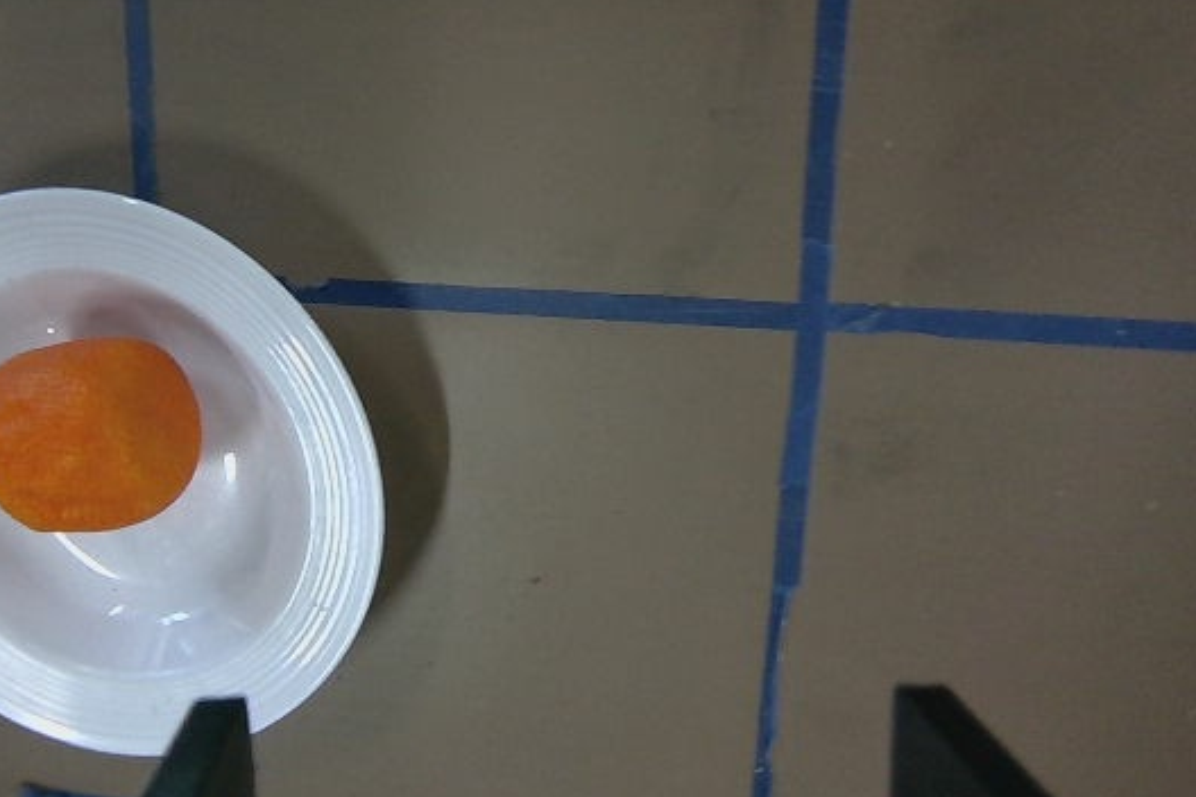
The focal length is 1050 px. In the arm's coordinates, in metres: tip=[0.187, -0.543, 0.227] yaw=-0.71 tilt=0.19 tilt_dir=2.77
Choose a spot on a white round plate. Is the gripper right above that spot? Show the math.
White round plate: at (91, 635)
Going straight down, the gripper lands at: (632, 397)
Error right in the picture: about -0.219 m
Error up in the picture: about -0.103 m
Picture right, in the arm's axes = (cos(yaw), sin(yaw)) = (cos(-0.71), sin(-0.71)) = (0.758, -0.652)
Picture up, in the arm's axes = (-sin(yaw), cos(yaw)) = (0.652, 0.758)
Move = error right * picture right + error up * picture up = -0.219 * (0.758, -0.652) + (-0.103) * (0.652, 0.758) = (-0.233, 0.065) m
New position = tip + move = (0.187, -0.543) + (-0.233, 0.065) = (-0.046, -0.478) m
Distance to move = sqrt((-0.233)^2 + 0.065^2) = 0.242 m
Lined up (within 0.02 m)? 0.242 >= 0.02, so no
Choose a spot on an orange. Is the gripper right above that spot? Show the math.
Orange: at (87, 424)
Going straight down, the gripper lands at: (632, 397)
Error right in the picture: about -0.176 m
Error up in the picture: about 0.003 m
Picture right, in the arm's axes = (cos(yaw), sin(yaw)) = (cos(-0.71), sin(-0.71)) = (0.758, -0.652)
Picture up, in the arm's axes = (-sin(yaw), cos(yaw)) = (0.652, 0.758)
Move = error right * picture right + error up * picture up = -0.176 * (0.758, -0.652) + 0.003 * (0.652, 0.758) = (-0.131, 0.117) m
New position = tip + move = (0.187, -0.543) + (-0.131, 0.117) = (0.056, -0.426) m
Distance to move = sqrt((-0.131)^2 + 0.117^2) = 0.176 m
Lined up (within 0.02 m)? 0.176 >= 0.02, so no
